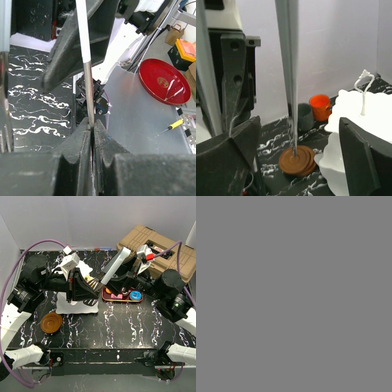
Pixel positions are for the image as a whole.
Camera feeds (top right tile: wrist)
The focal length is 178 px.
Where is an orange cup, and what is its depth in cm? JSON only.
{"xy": [320, 106], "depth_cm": 72.2}
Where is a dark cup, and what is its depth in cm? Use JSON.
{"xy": [305, 116], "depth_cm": 70.2}
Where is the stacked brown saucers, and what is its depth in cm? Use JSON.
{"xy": [297, 161], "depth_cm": 60.3}
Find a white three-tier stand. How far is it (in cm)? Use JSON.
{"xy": [363, 119], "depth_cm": 39.8}
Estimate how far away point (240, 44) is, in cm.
17.3
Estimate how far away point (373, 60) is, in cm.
94.4
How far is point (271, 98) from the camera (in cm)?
82.9
